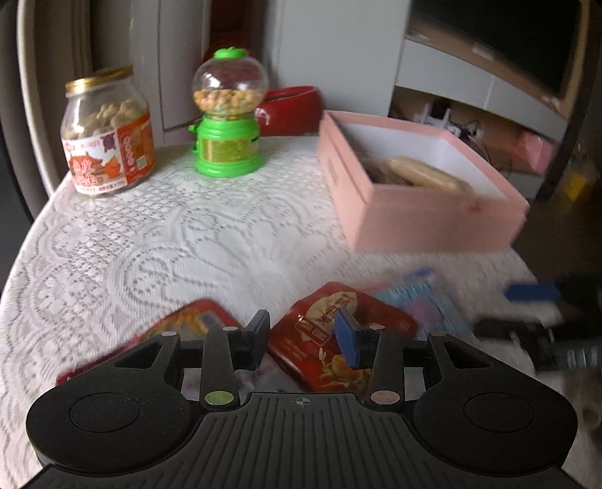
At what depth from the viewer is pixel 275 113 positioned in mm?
549

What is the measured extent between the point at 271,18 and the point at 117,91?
71.0 cm

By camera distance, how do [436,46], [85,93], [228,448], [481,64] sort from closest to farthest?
[228,448] < [85,93] < [436,46] < [481,64]

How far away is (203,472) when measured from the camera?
38 mm

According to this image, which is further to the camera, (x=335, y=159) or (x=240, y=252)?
(x=335, y=159)

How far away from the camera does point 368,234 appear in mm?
226

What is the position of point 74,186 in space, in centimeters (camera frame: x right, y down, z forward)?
(-30.4, -8.4, 27.7)

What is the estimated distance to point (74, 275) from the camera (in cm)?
18.2

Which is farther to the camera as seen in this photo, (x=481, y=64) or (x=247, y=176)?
(x=481, y=64)

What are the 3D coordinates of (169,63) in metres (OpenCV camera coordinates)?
(-0.318, -0.446, 0.510)

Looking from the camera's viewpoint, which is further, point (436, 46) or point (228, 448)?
point (436, 46)

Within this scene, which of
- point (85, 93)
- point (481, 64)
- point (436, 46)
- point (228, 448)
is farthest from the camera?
point (481, 64)

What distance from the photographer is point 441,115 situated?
4.466 ft

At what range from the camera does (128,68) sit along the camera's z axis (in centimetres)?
22.4

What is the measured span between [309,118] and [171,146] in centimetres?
32.1

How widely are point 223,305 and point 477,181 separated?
0.33m

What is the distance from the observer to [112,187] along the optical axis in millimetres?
262

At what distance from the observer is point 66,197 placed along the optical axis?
256 millimetres

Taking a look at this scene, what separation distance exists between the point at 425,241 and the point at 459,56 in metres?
1.15

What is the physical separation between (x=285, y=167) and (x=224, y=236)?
0.477 feet

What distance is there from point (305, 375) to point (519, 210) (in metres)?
0.26

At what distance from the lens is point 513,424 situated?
0.138 ft

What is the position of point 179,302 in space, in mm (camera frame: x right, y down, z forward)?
(-86, 37, 183)
